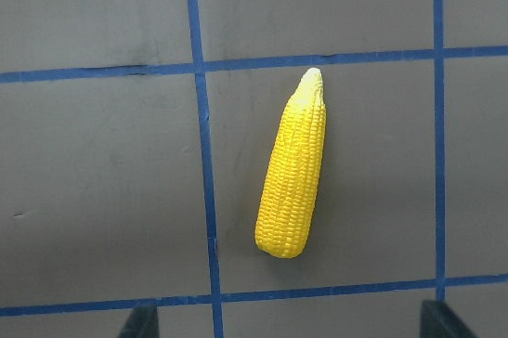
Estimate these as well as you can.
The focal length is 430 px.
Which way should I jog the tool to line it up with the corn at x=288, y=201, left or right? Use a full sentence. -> Aligning the TCP with the corn requires a shift to the right.
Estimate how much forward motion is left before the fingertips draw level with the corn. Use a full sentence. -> The fingertips would draw even with the corn after a forward move of 23.4 centimetres.
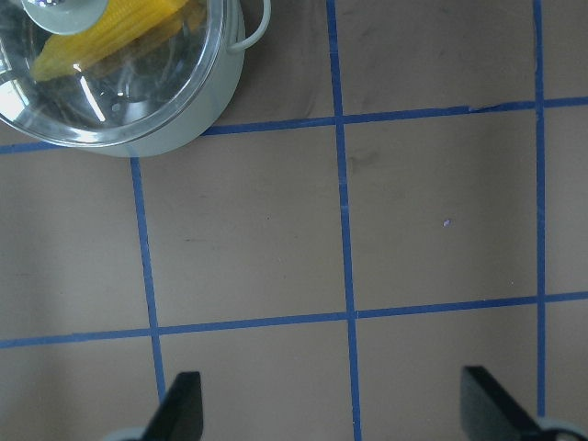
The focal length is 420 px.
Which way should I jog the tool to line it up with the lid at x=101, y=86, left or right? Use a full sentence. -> Aligning the TCP with the lid at x=101, y=86 requires a shift to the left.
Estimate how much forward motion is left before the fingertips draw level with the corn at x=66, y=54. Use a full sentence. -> The fingertips would draw even with the corn at x=66, y=54 after a forward move of 26.6 centimetres.
